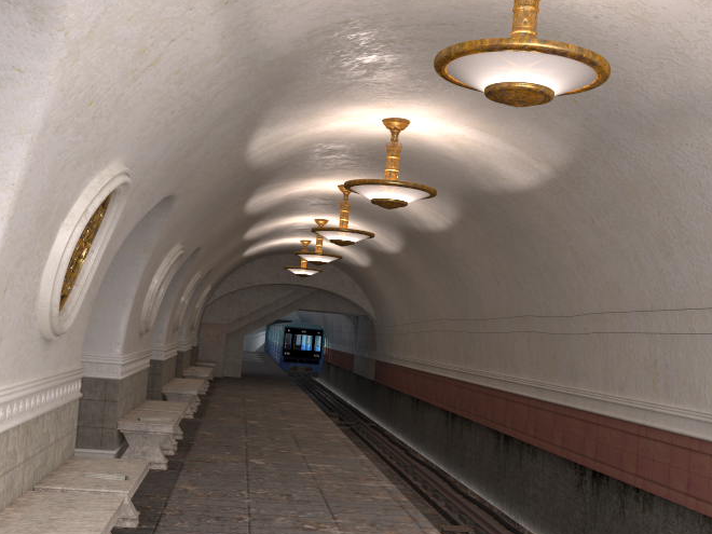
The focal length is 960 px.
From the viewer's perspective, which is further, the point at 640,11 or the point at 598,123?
the point at 598,123

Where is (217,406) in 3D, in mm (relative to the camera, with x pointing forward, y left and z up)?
(19561, 2832, -2850)

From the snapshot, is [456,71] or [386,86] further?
[386,86]

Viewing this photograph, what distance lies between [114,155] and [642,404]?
6.44 meters

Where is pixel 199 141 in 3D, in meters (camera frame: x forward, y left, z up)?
(8.08, 1.30, 1.03)

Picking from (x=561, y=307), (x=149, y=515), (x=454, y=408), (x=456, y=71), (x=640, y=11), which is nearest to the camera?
(x=456, y=71)

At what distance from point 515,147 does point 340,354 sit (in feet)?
104

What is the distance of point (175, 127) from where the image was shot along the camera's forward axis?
6969 mm

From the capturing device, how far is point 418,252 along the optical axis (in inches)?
738

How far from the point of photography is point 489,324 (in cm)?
1628

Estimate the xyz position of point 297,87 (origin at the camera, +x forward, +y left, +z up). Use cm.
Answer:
(829, 50, 152)

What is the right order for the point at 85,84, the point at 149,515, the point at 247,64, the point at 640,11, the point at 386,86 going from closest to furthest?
1. the point at 85,84
2. the point at 640,11
3. the point at 247,64
4. the point at 149,515
5. the point at 386,86

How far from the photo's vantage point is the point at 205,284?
2257 cm

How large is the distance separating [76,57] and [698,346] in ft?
21.6

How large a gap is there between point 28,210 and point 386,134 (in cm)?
669

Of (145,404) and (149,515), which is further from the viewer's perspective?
(145,404)

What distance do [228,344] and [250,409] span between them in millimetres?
12223

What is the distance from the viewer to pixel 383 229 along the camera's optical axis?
742 inches

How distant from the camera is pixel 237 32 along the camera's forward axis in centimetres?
593

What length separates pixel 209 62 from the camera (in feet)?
20.1

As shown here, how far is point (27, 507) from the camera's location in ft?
18.3

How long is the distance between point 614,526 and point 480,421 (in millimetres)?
6072

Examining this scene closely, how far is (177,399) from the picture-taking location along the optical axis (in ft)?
54.5
